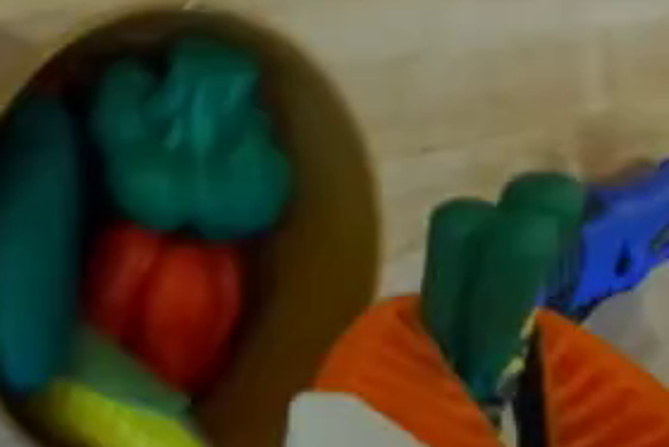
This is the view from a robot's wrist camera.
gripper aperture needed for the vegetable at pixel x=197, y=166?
0.051 m.
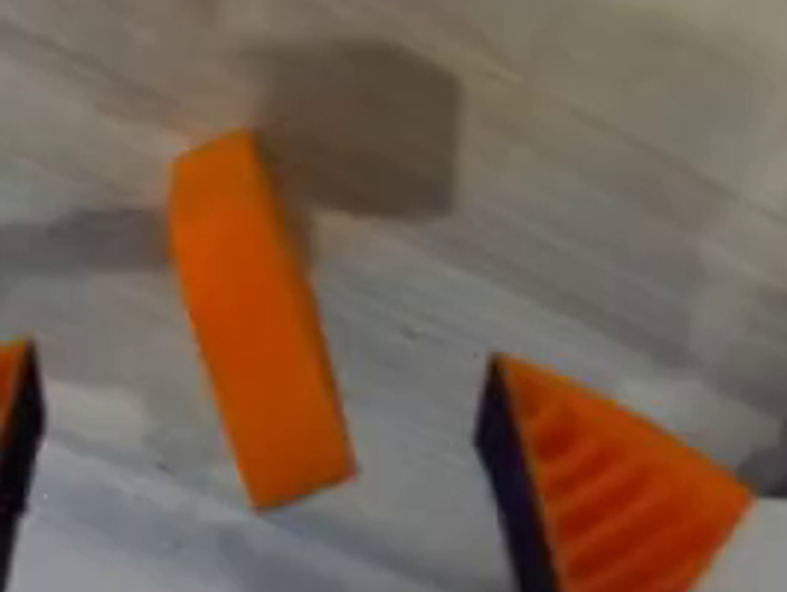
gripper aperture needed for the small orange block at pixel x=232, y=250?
0.022 m.
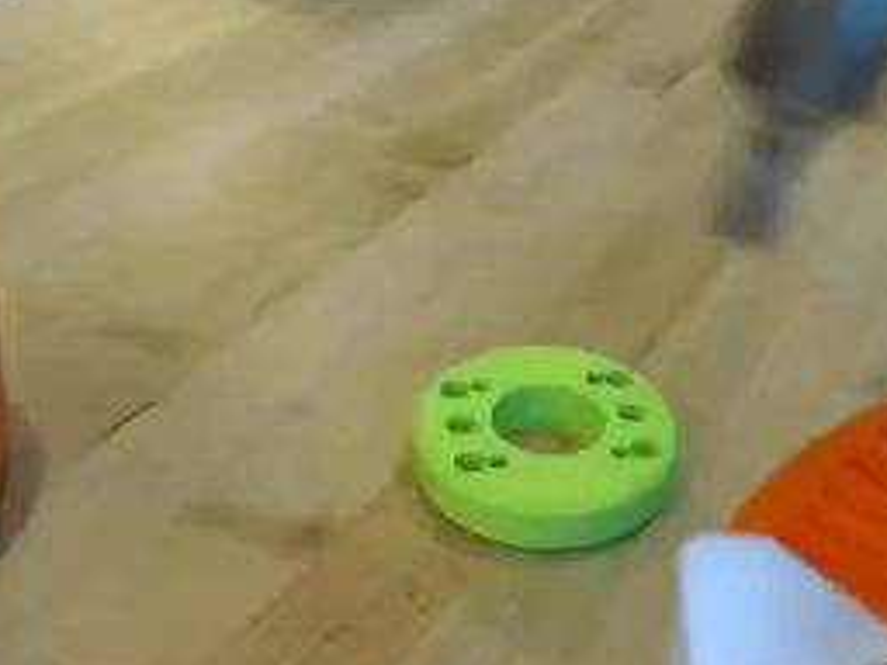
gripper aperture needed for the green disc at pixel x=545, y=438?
0.084 m.
